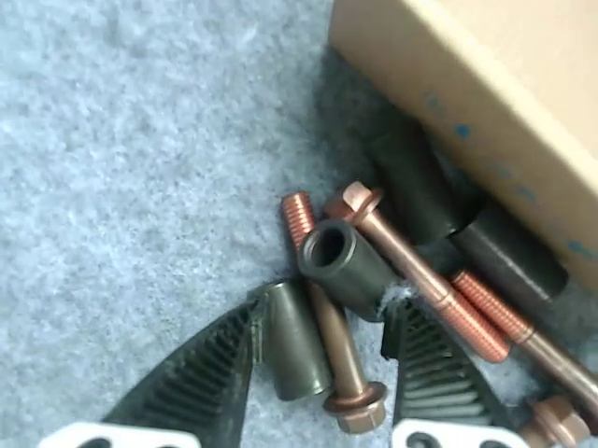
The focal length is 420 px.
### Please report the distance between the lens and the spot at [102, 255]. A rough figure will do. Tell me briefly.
The camera is 13cm from the spot at [102, 255].

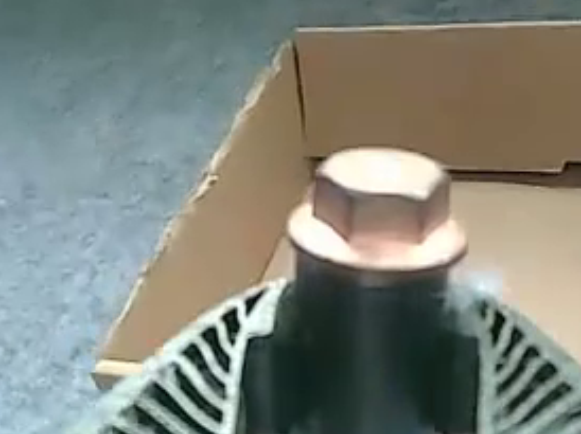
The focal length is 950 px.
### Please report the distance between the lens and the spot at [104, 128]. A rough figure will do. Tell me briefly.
The camera is 43cm from the spot at [104, 128].

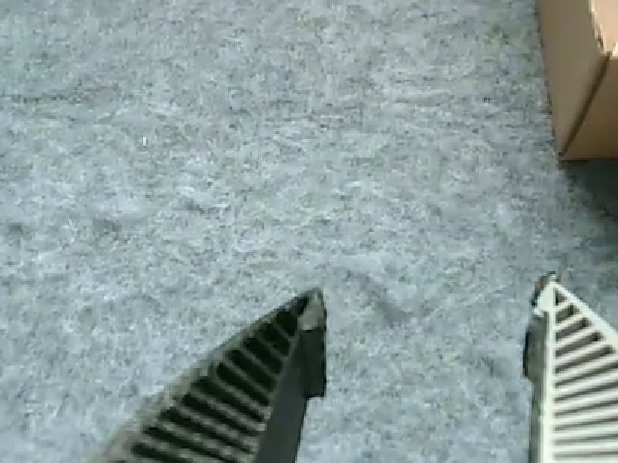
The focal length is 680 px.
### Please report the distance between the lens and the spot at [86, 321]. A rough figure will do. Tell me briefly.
The camera is 19cm from the spot at [86, 321].

